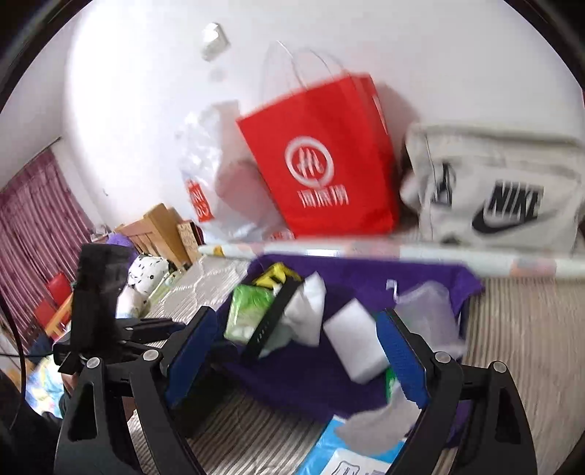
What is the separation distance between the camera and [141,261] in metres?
1.39

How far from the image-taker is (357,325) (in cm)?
21.9

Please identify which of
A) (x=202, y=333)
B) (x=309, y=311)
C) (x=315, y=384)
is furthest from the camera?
(x=309, y=311)

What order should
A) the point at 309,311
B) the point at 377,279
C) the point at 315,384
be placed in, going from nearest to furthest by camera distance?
the point at 315,384 → the point at 309,311 → the point at 377,279

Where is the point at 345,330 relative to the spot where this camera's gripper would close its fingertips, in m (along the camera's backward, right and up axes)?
(-0.094, 0.050, -0.051)

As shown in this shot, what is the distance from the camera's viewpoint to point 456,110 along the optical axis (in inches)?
10.23

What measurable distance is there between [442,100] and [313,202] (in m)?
0.31

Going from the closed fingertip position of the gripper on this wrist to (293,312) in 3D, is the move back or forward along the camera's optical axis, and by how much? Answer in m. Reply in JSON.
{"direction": "forward", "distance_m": 0.136}

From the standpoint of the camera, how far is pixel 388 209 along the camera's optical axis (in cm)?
33.9

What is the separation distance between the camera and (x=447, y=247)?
257 millimetres

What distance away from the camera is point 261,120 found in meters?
0.33

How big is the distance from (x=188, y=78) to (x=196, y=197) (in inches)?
14.62

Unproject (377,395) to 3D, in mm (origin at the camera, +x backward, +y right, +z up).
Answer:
(-174, 78, -143)

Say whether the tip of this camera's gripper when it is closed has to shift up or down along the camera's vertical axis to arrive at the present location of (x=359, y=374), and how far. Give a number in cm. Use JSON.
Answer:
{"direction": "down", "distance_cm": 8.1}

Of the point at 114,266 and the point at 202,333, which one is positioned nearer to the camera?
the point at 202,333

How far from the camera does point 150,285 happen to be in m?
1.08

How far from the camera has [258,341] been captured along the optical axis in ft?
0.84

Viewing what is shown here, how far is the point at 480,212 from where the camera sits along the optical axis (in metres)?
0.22

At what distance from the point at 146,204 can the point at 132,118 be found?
54.2 centimetres

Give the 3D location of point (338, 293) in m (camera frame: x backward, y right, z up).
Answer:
(-0.315, 0.058, -0.065)

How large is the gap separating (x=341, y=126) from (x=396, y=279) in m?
0.23

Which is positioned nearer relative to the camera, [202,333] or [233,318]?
[202,333]

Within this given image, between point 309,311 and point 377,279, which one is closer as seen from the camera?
point 309,311

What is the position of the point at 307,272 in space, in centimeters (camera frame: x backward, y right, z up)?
(-36.0, 1.7, -3.9)

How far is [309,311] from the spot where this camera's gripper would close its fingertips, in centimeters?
14.3

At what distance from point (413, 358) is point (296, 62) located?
48.6 centimetres

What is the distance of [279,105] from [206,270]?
16.26 inches
